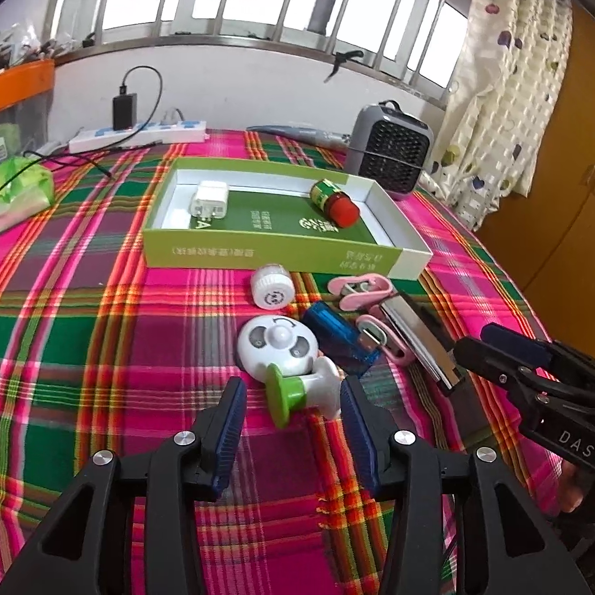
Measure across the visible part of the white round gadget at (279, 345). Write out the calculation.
True size ≈ 4.5 cm
Edges: (237, 353), (316, 339)
Size in pixels = √((316 - 237)² + (353 - 339)²) = 80 px
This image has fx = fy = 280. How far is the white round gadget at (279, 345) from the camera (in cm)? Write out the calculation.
Distance from the camera = focal length · true size / size in pixels = 280 · 4.5 / 80 = 15.8 cm
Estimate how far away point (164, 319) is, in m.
0.17
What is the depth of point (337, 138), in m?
0.47
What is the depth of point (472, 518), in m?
0.05
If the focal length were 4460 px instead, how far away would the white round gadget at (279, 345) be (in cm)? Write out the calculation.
Distance from the camera = focal length · true size / size in pixels = 4460 · 4.5 / 80 = 250.9 cm
